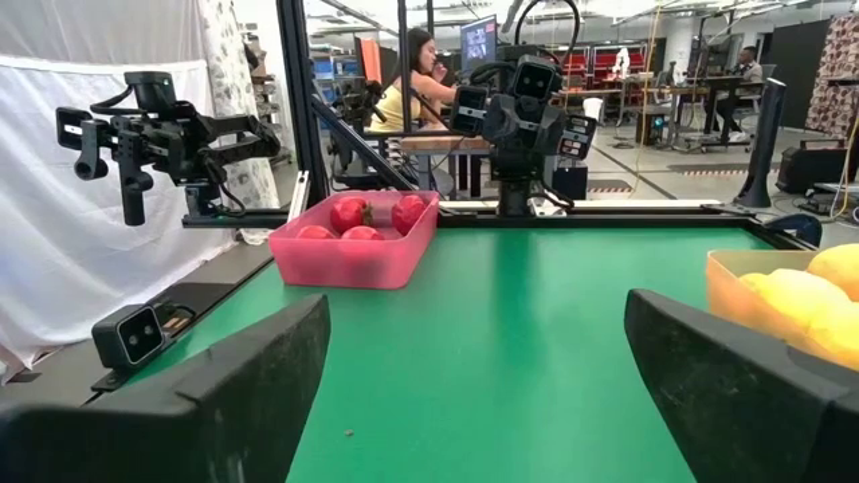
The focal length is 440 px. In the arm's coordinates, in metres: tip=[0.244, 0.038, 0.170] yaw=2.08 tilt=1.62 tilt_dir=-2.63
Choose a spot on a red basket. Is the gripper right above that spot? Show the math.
Red basket: at (356, 263)
Going straight down, the gripper lands: below the picture
Error right in the picture ≈ -0.104 m
Error up in the picture ≈ 0.412 m
Picture right, in the arm's axes = (cos(yaw), sin(yaw)) = (cos(2.08), sin(2.08)) = (-0.487, 0.873)
Picture up, in the arm's axes = (-sin(yaw), cos(yaw)) = (-0.873, -0.487)
Move = error right * picture right + error up * picture up = -0.104 * (-0.487, 0.873) + 0.412 * (-0.873, -0.487) = (-0.309, -0.291) m
New position = tip + move = (0.244, 0.038) + (-0.309, -0.291) = (-0.065, -0.253) m
Length of the move = sqrt((-0.309)^2 + (-0.291)^2) = 0.424 m
Lined up (within 0.02 m)? 0.424 >= 0.02, so no
